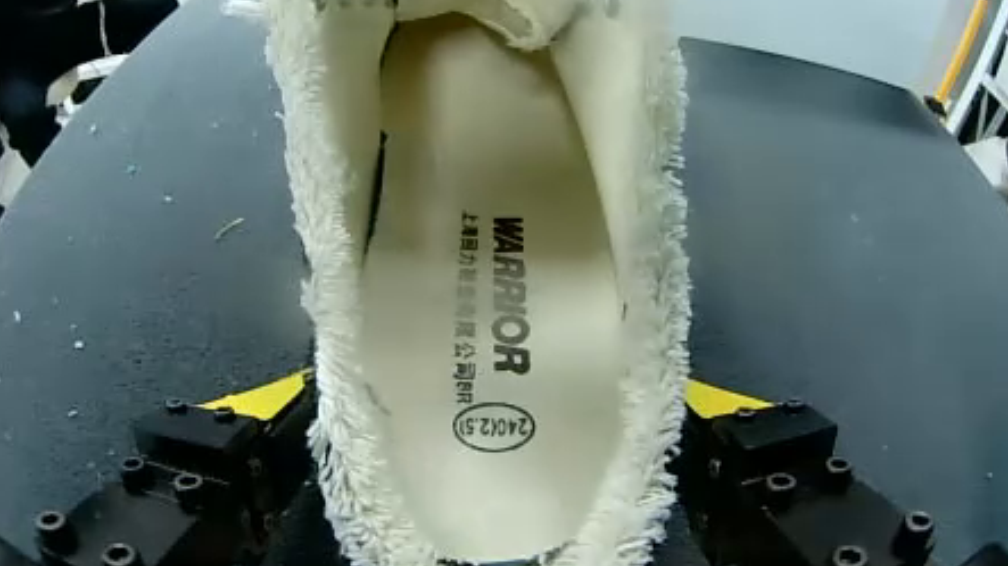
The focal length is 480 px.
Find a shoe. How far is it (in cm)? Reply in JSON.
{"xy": [474, 53], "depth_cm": 14.5}
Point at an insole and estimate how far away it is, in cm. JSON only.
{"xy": [494, 321], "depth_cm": 10.8}
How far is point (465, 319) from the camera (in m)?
0.108
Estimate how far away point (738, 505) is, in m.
0.059
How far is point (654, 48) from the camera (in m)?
0.086
